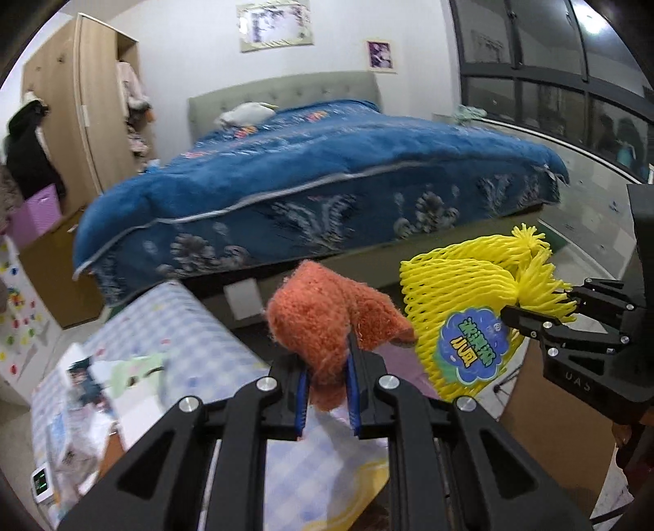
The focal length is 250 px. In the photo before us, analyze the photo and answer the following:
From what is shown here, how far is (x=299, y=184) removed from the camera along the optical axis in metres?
0.486

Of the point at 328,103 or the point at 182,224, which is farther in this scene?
the point at 328,103

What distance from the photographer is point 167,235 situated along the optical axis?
462 millimetres

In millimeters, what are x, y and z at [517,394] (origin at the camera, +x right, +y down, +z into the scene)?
(315, 196, 293)

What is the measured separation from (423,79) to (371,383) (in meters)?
2.910

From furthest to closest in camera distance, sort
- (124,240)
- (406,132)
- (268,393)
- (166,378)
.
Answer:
1. (406,132)
2. (124,240)
3. (166,378)
4. (268,393)

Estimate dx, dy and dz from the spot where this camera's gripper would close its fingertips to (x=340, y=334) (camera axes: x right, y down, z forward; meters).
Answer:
(0.006, -0.013, -0.037)

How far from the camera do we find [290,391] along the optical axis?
7.3cm

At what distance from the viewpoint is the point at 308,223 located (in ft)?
1.791

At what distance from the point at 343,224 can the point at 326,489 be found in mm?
514

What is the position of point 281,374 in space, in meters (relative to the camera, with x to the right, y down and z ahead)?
(-0.016, 0.034, 0.082)

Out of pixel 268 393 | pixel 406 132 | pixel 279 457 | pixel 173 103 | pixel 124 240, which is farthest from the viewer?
pixel 173 103

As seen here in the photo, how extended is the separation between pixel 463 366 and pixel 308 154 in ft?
1.597

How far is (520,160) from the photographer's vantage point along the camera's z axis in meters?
0.601

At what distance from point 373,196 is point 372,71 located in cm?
248.3

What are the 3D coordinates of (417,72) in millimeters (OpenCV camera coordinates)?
(962, -2155, 1894)

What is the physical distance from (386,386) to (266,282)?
587 millimetres

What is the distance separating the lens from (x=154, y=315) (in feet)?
1.147

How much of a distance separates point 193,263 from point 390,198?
1.594 ft

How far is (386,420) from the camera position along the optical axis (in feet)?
0.207

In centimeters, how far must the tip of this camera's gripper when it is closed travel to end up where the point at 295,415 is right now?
6.7

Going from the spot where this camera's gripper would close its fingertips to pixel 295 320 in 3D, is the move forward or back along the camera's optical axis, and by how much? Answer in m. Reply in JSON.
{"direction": "back", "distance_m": 0.044}

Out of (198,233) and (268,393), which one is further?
(198,233)

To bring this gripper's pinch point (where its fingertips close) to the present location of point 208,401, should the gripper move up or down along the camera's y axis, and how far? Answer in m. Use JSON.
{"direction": "down", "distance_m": 0.101}

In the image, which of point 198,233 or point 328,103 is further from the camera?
point 328,103

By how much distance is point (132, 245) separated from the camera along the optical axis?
443 millimetres

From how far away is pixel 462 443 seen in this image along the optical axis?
0.160 ft
